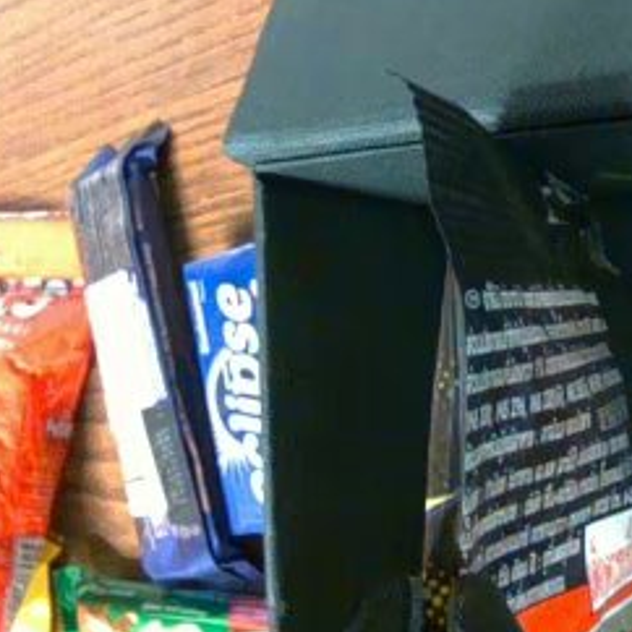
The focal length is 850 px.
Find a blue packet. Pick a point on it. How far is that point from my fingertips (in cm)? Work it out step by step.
Where the fingertips would meet: pixel (421, 616), depth ≈ 9.5 cm
Blue packet: pixel (223, 291), depth ≈ 23.1 cm
Ahead = object depth - fingertip depth = 23.1 - 9.5 = 13.6 cm
Right of the fingertips ≈ -5.5 cm
Down from the fingertips ≈ -4.1 cm
Distance = √(ahead² + right² + down²) = √(13.6² + (-5.5)² + (-4.1)²) = 15.2 cm
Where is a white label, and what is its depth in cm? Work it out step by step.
Location: (118, 314)
Edge pixels: (112, 276), (158, 520)
Size in pixels = √((158 - 112)² + (520 - 276)²) = 248 px
True size ≈ 7.4 cm
Depth = focal length × true size / size in pixels = 850 × 7.4 / 248 = 25.4 cm
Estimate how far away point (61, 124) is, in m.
0.294
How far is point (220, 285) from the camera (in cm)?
23.1
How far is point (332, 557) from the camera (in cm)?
16.6
